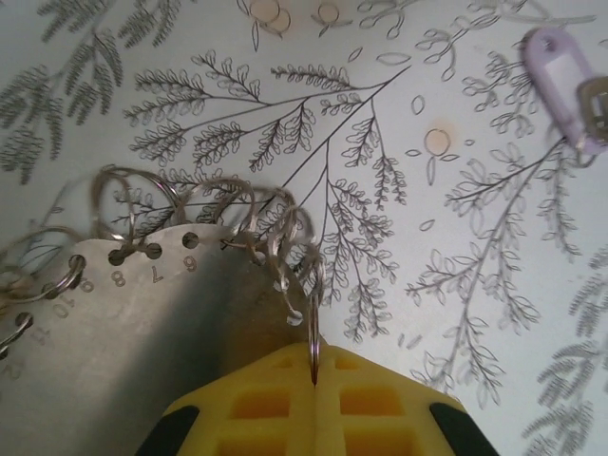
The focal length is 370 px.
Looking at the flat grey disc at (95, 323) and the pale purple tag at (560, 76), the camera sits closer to the flat grey disc.
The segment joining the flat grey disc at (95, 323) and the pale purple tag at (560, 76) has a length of 0.170 m.
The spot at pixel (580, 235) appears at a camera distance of 0.128 m.
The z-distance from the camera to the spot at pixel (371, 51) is 0.120 m.
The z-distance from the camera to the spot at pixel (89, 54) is 0.106 m.
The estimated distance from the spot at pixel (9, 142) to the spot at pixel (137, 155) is 0.034 m.
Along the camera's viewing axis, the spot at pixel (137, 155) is 0.107 m out.
